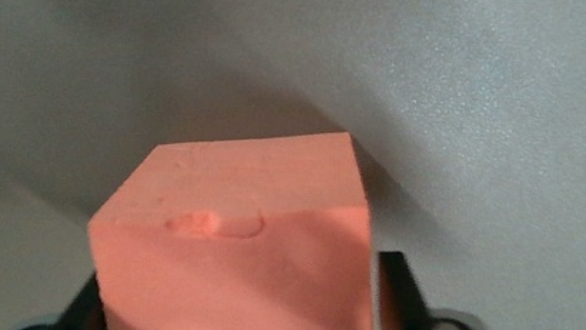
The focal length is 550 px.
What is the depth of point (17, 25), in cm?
17.4
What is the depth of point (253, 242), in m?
0.120
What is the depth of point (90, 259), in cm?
18.8
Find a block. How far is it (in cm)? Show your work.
Pixel: (230, 247)
Edges: (102, 296), (368, 278)
Apparent size = sqrt((368 - 102)^2 + (296 - 278)^2) = 267 px
Real size: about 6.0 cm
Distance from the camera = focal length * real size / apparent size = 550 * 6.0 / 267 = 12.4 cm
